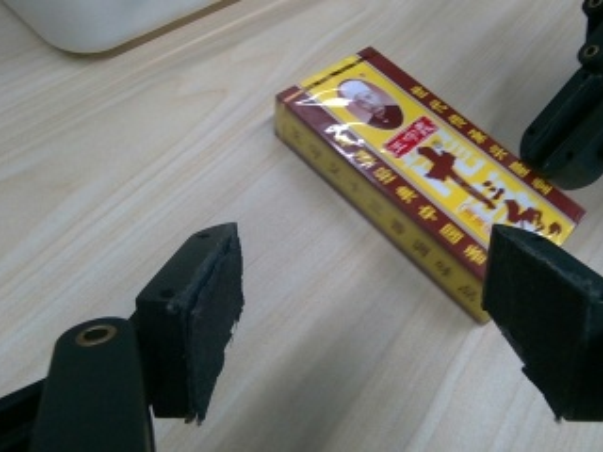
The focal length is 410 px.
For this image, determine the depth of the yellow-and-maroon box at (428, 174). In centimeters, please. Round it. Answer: approx. 15 cm
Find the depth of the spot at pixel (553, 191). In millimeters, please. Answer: approx. 153 mm
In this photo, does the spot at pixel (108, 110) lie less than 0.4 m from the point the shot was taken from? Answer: yep
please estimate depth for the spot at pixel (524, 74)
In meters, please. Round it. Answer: approx. 0.23 m
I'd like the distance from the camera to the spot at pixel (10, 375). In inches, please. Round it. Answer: approx. 5 in
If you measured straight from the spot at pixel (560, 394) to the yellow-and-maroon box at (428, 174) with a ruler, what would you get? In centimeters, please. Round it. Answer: approx. 10 cm
